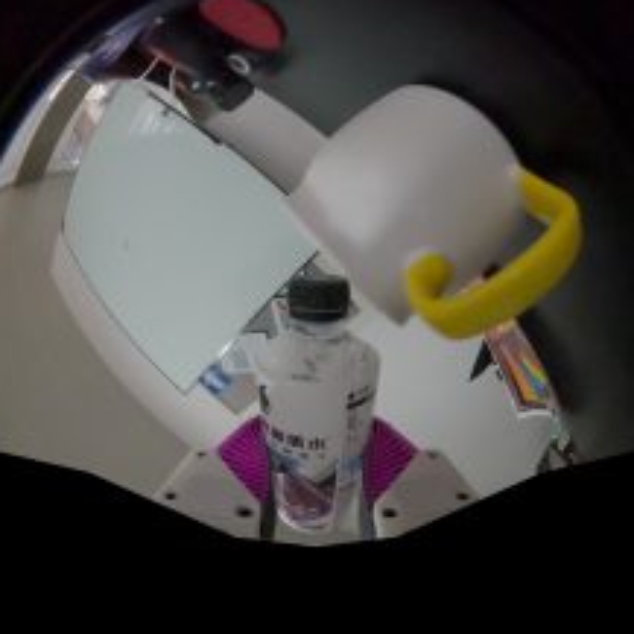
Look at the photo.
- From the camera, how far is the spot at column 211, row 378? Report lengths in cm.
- 131.1 centimetres.
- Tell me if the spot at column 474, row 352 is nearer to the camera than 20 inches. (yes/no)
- No.
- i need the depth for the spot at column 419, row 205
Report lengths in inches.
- 2.5 inches.
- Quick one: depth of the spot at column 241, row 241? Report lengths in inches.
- 24.9 inches.
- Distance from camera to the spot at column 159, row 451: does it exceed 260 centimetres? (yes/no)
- No.
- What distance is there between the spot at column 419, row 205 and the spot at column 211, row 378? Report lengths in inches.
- 56.7 inches.
